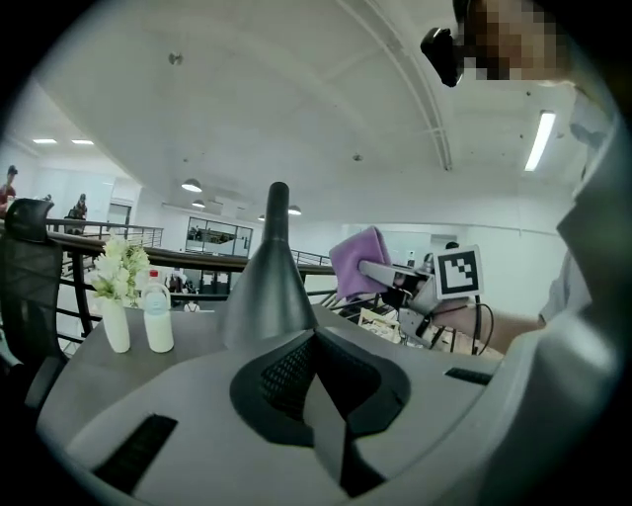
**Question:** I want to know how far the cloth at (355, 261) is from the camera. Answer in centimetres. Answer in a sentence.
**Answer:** The cloth at (355, 261) appears at a camera distance of 27.8 centimetres.

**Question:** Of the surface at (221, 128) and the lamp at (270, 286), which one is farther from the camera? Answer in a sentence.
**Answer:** Of the lamp at (270, 286) and the surface at (221, 128), the more remote from the camera is the surface at (221, 128).

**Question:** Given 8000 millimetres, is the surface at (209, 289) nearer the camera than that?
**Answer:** Yep.

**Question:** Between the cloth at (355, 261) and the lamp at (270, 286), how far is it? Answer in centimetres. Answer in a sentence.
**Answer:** In the real scene, the lamp at (270, 286) and the cloth at (355, 261) are separated by 16.7 centimetres, point to point.

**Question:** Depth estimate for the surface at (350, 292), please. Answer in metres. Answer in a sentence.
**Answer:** The estimated depth of the surface at (350, 292) from the camera is 0.273 metres.

